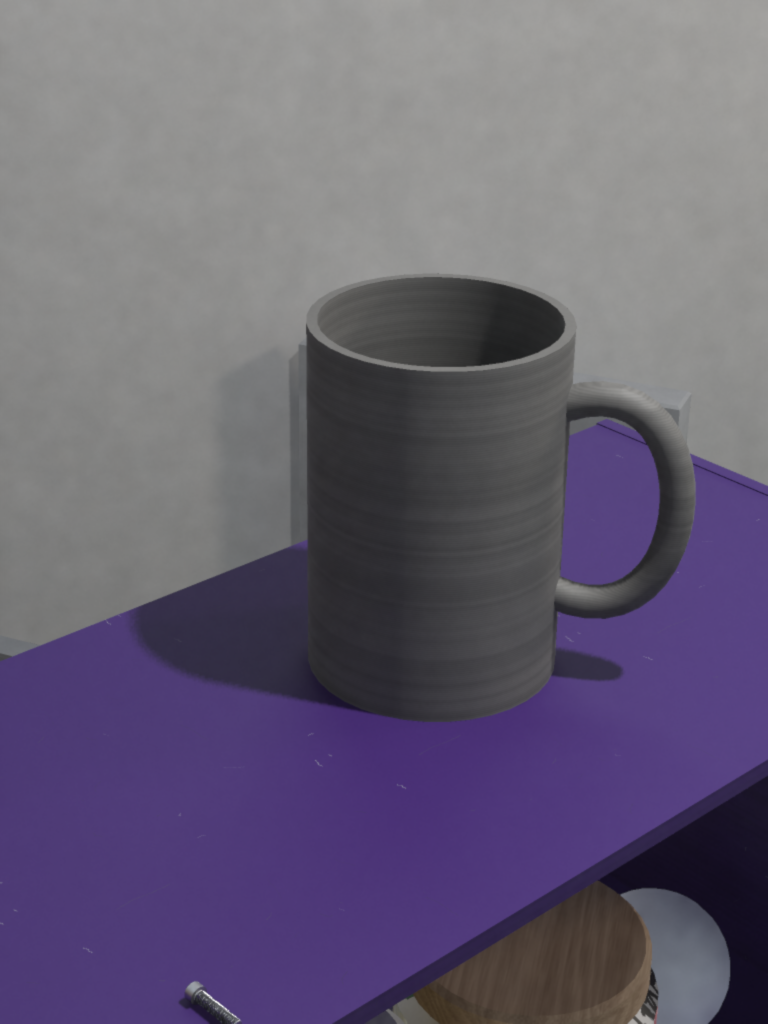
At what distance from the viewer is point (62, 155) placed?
2.502 meters

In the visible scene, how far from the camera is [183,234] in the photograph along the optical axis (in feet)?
8.464

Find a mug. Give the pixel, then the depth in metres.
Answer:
(457, 493), 0.497 metres

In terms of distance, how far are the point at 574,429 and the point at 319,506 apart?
1.966m

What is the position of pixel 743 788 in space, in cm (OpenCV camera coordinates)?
(9.9, 7.6, 51.2)

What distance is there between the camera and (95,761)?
51.0 cm

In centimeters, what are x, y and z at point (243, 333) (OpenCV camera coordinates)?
(-20.0, -25.5, 266.1)

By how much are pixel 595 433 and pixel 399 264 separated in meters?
1.973

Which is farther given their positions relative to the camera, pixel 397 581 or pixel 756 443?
pixel 756 443

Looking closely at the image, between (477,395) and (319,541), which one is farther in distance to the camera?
(319,541)

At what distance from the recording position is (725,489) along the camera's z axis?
0.666 meters

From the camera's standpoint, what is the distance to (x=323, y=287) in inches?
104.30

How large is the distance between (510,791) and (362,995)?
89mm

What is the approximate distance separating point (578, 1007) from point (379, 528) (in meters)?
0.168

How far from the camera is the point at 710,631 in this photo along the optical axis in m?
0.577

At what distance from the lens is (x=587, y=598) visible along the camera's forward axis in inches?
21.17

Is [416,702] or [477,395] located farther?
[416,702]

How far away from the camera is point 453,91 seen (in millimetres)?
2552
